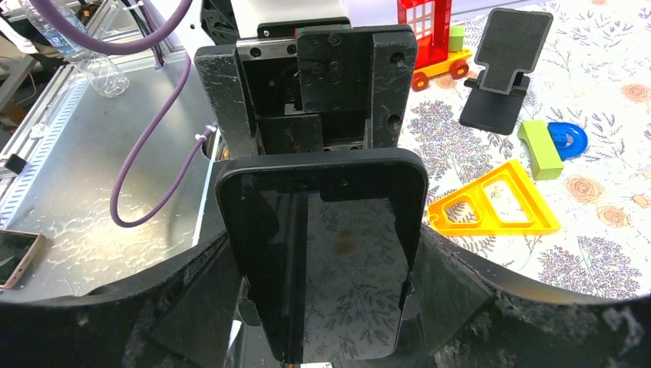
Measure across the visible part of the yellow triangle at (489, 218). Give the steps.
Real size ≈ 10.0 cm
Opposite edges: (460, 235), (539, 192)
Size in pixels = √((539 - 460)² + (235 - 192)²) = 90 px
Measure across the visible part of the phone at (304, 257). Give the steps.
Real size ≈ 6.8 cm
Opposite edges: (237, 262), (415, 251)
Size in pixels = √((415 - 237)² + (262 - 251)²) = 178 px
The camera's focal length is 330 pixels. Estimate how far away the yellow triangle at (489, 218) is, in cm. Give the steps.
Depth = focal length · real size / size in pixels = 330 · 10.0 / 90 = 36.7 cm
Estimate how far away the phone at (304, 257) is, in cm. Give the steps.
Depth = focal length · real size / size in pixels = 330 · 6.8 / 178 = 12.6 cm
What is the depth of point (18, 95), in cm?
207.0
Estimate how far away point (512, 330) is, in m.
0.064
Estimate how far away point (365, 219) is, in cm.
11.9
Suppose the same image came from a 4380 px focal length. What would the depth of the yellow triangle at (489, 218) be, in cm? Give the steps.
Depth = focal length · real size / size in pixels = 4380 · 10.0 / 90 = 486.7 cm
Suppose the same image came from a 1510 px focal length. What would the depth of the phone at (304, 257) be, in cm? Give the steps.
Depth = focal length · real size / size in pixels = 1510 · 6.8 / 178 = 57.7 cm
